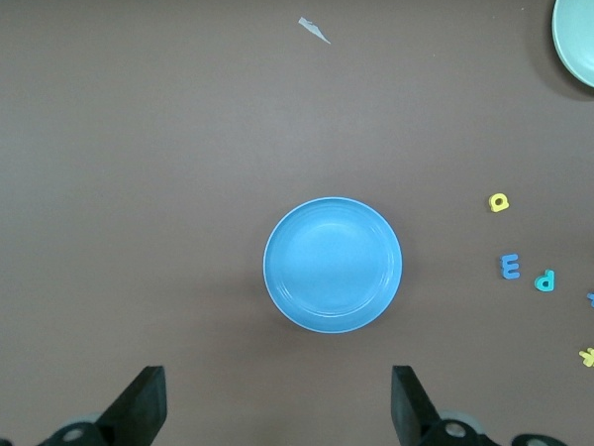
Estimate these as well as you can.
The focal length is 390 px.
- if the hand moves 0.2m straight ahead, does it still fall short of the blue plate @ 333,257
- Yes
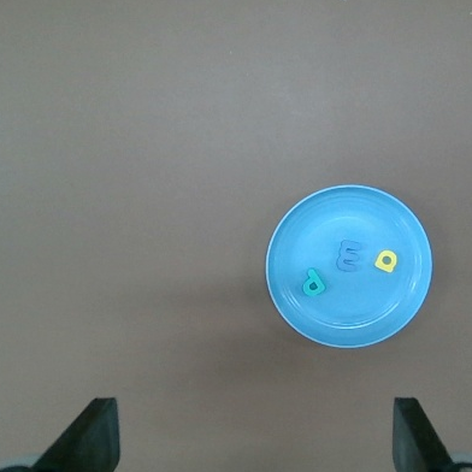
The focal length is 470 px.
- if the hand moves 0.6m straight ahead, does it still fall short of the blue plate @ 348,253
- No
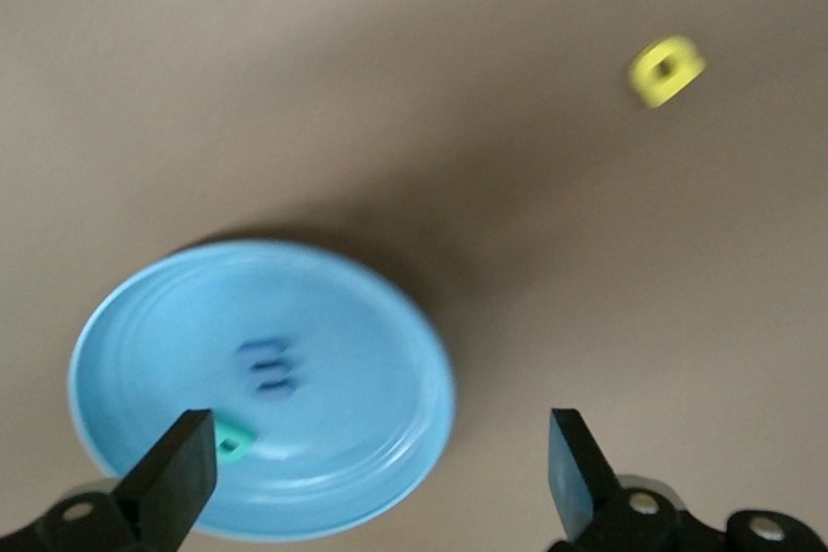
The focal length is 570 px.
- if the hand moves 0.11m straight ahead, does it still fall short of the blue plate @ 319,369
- Yes
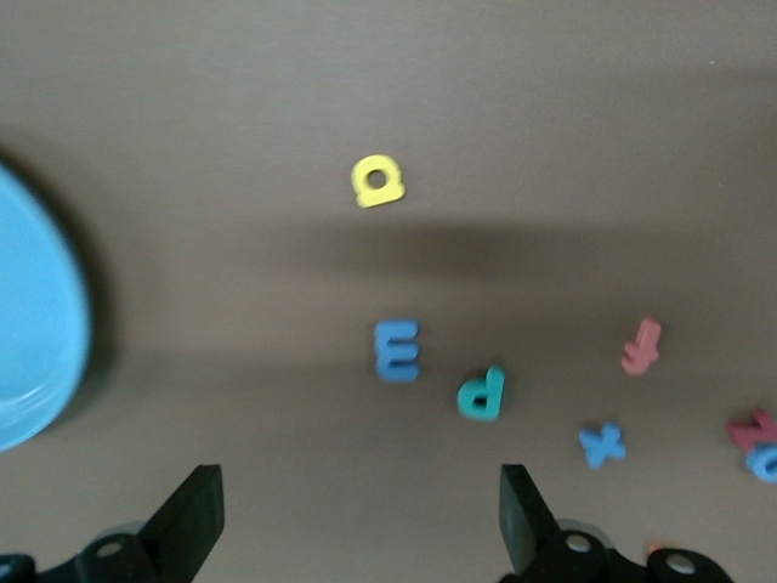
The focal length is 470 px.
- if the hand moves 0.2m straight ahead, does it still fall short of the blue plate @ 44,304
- No
